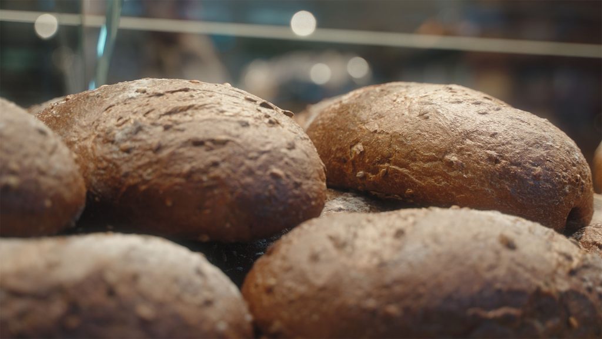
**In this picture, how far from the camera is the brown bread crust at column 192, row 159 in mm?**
434 millimetres

